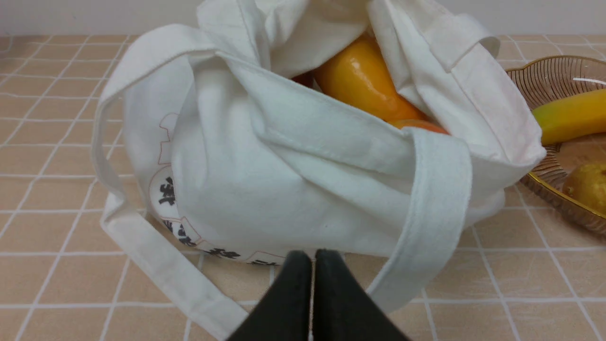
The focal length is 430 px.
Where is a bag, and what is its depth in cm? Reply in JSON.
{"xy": [265, 171], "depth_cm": 23.2}
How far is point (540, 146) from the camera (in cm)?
24.8
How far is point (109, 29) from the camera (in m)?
0.63
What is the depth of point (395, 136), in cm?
21.3
